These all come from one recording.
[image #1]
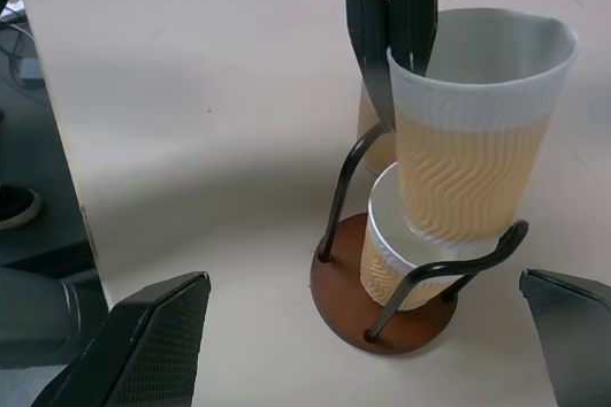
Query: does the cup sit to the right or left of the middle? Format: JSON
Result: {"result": "right"}
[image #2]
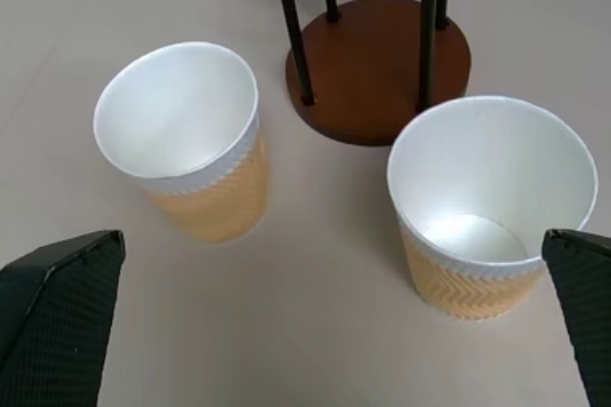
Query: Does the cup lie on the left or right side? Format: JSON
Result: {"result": "left"}
